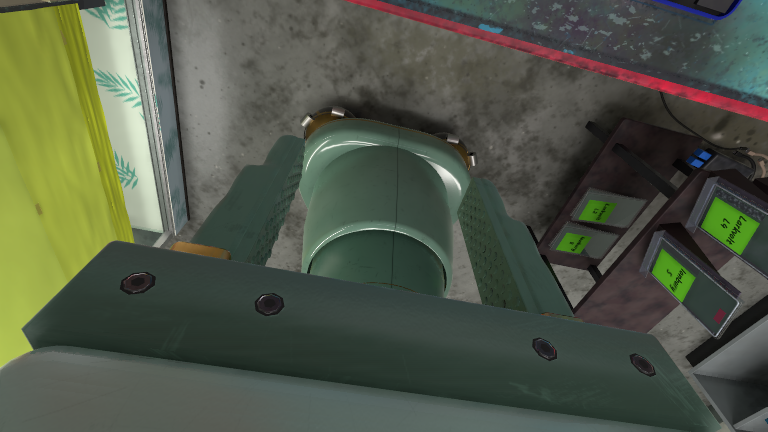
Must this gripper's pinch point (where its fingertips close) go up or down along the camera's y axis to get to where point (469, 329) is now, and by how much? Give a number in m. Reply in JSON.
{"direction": "down", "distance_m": 0.038}

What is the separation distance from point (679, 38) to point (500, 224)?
0.796ft

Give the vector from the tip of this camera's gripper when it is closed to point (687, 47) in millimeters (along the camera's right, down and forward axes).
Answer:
(215, -103, 97)

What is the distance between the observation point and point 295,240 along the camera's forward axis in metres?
1.353

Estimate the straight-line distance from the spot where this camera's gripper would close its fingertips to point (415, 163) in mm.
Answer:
666

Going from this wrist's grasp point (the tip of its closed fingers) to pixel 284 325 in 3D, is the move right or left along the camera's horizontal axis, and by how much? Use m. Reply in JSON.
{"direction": "left", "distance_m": 0.017}

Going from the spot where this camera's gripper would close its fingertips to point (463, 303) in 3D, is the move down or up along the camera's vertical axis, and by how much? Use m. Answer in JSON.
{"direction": "down", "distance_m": 0.034}

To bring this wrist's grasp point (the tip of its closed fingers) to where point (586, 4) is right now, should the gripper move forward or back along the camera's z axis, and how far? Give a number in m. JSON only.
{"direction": "forward", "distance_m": 0.082}

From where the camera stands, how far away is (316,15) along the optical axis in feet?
2.958

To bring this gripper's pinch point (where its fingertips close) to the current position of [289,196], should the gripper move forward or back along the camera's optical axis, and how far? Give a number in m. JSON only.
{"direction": "back", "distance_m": 0.025}

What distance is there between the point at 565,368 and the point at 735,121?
145.5 cm

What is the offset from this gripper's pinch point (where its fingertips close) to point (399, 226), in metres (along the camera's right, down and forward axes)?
(0.027, 0.036, 0.482)

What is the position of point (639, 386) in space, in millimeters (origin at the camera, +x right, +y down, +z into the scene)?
(46, 31, 63)

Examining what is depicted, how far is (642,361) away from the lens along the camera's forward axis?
0.222 feet

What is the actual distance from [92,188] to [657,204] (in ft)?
5.492

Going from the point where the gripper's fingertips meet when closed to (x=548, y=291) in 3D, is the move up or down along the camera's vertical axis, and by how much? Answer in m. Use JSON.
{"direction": "down", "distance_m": 0.038}

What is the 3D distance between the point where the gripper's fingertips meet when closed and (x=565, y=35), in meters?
0.192

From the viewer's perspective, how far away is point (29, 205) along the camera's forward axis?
0.627 metres

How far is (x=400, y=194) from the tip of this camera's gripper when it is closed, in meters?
0.543

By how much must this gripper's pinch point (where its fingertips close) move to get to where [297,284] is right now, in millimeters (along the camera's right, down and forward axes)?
(-17, 29, -89)
